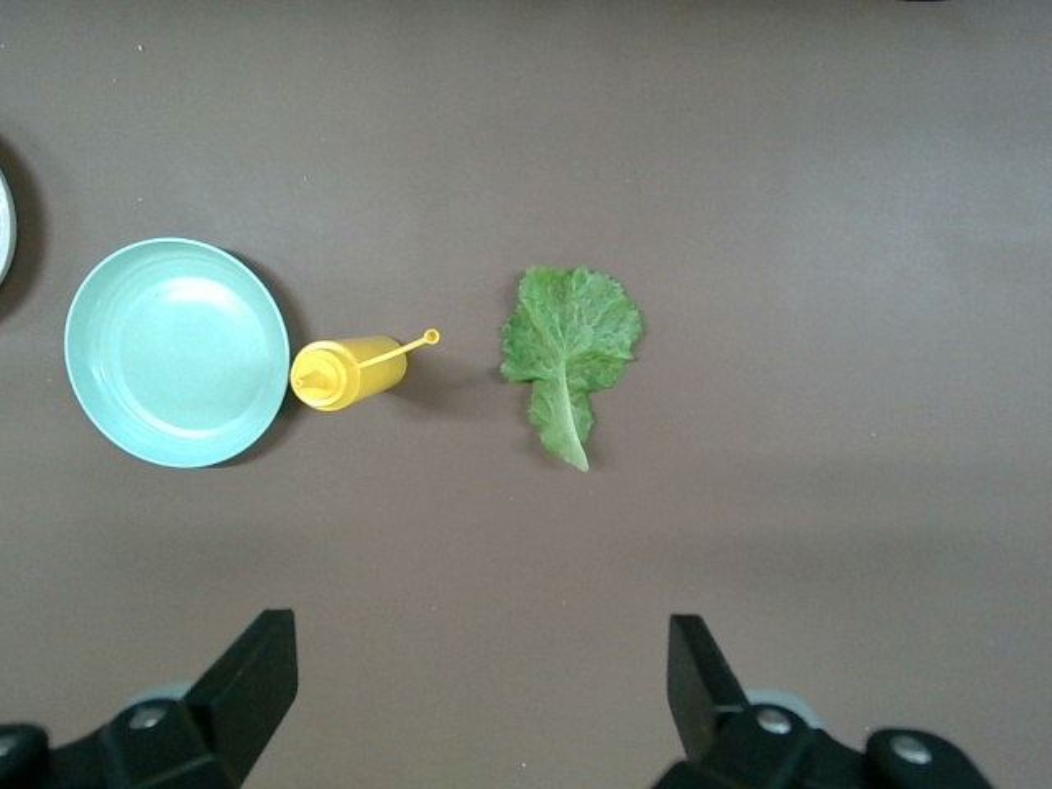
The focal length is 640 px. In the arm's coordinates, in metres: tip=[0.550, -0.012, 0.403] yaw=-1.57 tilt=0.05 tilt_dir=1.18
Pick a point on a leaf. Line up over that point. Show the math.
Leaf: at (571, 332)
Going straight down, the gripper lands at: (533, 423)
Error right in the image ≈ 0.032 m
Error up in the image ≈ 0.077 m
Image right, in the arm's axes = (cos(yaw), sin(yaw)) = (cos(-1.57), sin(-1.57)) = (0.001, -1.000)
Image up, in the arm's axes = (-sin(yaw), cos(yaw)) = (1.000, 0.001)
Move = error right × image right + error up × image up = 0.032 × (0.001, -1.000) + 0.077 × (1.000, 0.001) = (0.077, -0.032) m
Goal = tip + move = (0.550, -0.012) + (0.077, -0.032) = (0.627, -0.044) m
Distance to move = √(0.077² + (-0.032)²) = 0.083 m
Lined up already (within 0.02 m)? 0.083 ≥ 0.02, so no
